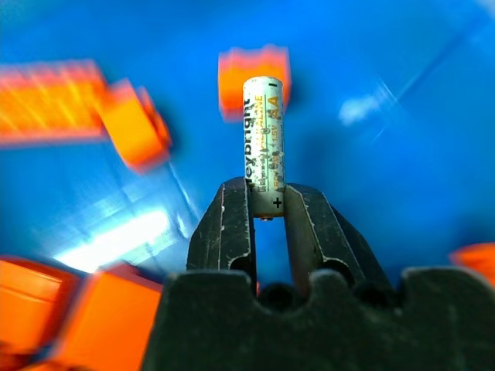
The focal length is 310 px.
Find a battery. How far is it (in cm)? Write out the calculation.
Location: (263, 139)
Edges: (262, 76), (265, 217)
Span in pixels = sqrt((265 - 262)^2 + (217 - 76)^2) = 141 px
Actual span ≈ 5.2 cm
Distance = focal length * actual span / span in pixels = 310 * 5.2 / 141 = 11.4 cm
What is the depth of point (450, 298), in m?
0.06
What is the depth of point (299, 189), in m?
0.10
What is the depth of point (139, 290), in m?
0.11
